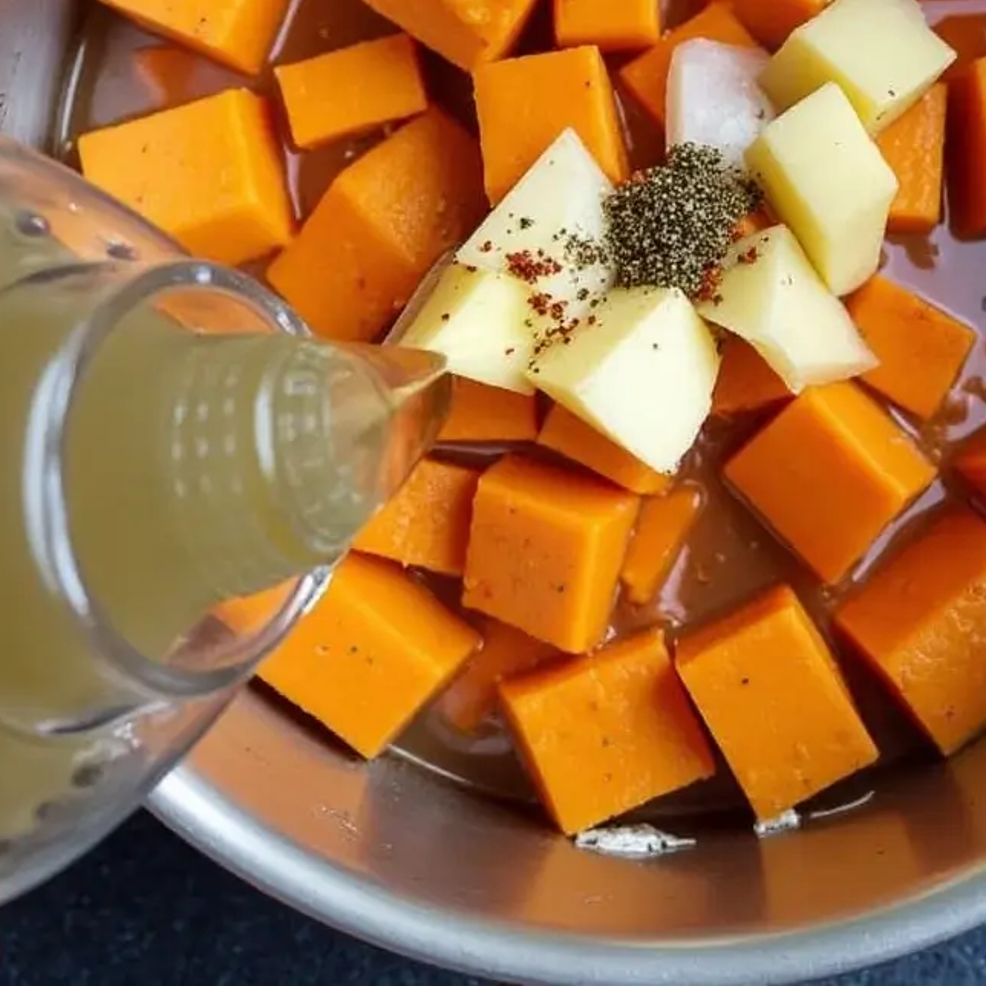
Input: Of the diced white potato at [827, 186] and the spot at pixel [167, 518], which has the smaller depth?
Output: The spot at pixel [167, 518]
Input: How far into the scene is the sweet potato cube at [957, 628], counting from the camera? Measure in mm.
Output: 409 mm
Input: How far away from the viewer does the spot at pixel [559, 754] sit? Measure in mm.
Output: 407 mm
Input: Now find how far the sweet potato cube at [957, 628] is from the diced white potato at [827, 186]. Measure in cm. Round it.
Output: 7 cm
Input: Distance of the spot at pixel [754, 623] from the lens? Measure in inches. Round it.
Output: 16 in
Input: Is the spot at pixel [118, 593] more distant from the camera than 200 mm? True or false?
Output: True
